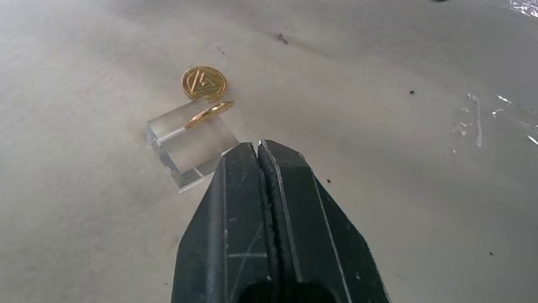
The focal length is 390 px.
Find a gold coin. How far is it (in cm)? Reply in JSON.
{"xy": [203, 81], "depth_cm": 19.8}
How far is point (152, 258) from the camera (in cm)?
14.8
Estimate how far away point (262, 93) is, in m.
0.199
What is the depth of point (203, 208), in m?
0.073
